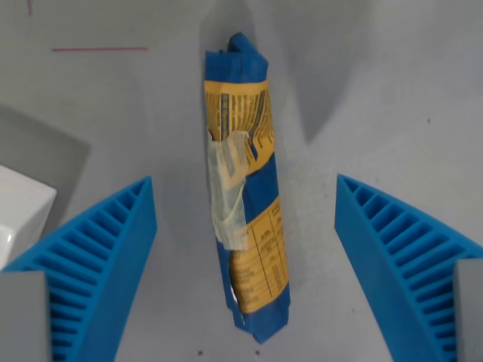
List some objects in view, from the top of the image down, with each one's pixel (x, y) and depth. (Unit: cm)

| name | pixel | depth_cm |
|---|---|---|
| white box | [26, 203] | 22.6 |
| blue and yellow wrapper | [255, 278] | 22.9 |

